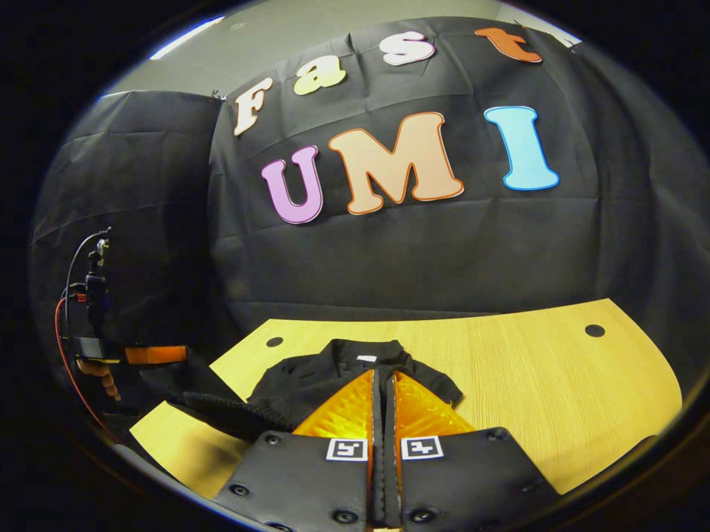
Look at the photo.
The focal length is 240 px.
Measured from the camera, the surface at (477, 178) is 551 millimetres away.
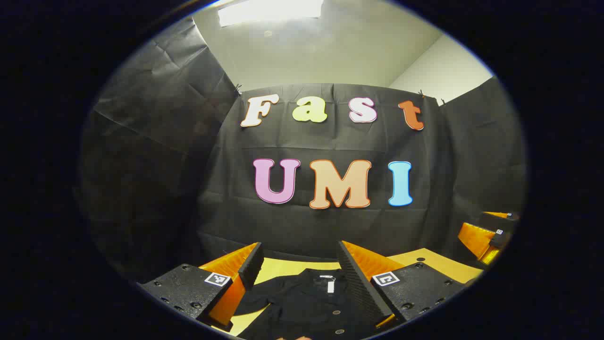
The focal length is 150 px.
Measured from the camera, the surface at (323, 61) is 1480 millimetres away.
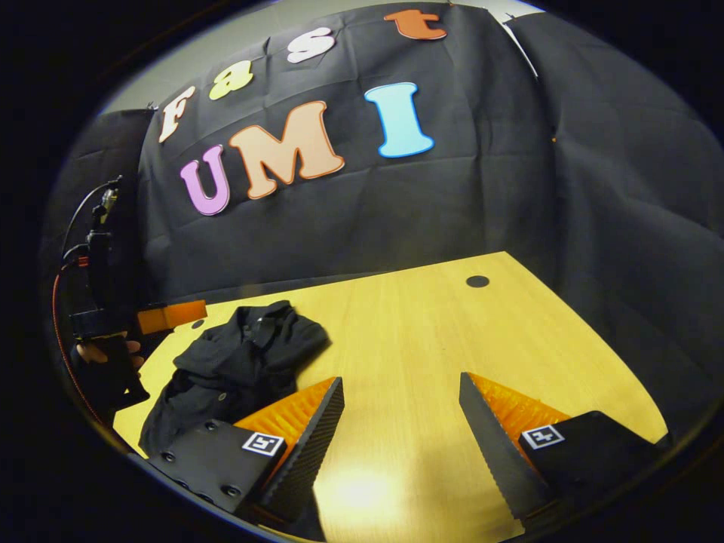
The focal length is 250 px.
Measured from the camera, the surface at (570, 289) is 619 millimetres away.
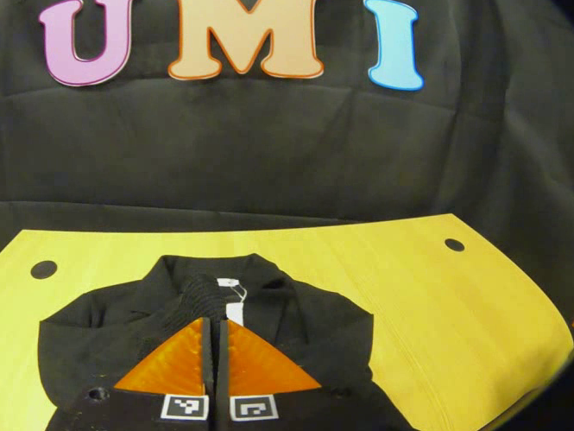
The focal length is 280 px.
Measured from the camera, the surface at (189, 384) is 75 millimetres away.
